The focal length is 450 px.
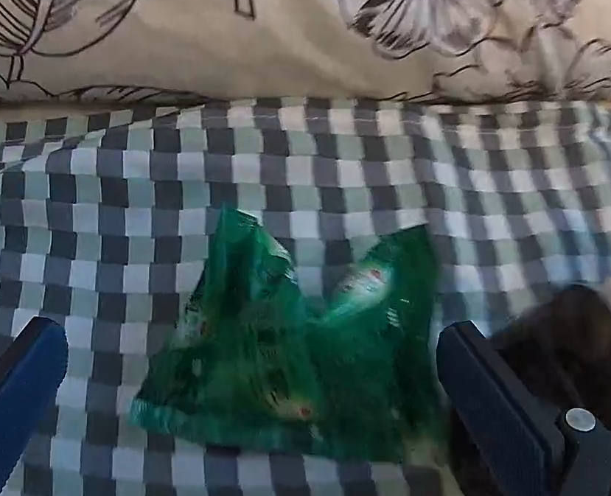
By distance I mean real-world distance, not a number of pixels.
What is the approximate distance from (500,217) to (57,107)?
0.180 m

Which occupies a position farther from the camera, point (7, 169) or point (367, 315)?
point (7, 169)

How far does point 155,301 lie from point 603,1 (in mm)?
223

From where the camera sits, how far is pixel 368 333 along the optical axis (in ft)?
0.372

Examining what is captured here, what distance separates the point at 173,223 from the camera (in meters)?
0.148

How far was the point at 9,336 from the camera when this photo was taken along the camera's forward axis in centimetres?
12.3

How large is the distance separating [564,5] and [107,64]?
185mm

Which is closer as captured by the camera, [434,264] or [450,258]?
[434,264]

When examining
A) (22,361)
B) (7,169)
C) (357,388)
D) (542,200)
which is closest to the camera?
(22,361)

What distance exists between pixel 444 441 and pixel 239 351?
66mm

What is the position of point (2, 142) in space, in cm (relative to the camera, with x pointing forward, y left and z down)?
(15.2, 12.3, -4.0)

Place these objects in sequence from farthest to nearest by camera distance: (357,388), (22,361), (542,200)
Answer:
(542,200)
(357,388)
(22,361)

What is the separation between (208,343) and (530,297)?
0.110 meters

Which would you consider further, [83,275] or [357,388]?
[83,275]

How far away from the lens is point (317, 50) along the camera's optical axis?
0.143 m

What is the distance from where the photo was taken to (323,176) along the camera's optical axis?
0.161 meters

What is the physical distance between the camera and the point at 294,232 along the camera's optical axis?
15.2cm

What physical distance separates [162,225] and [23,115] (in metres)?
0.082

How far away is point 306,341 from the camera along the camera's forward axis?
0.109 metres

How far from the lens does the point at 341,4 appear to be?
0.443 ft

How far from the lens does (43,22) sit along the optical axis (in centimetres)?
12.3

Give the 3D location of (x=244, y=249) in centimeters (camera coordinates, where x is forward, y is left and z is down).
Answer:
(11.9, 1.6, 0.0)

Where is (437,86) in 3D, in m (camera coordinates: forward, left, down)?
(0.164, -0.053, -0.061)
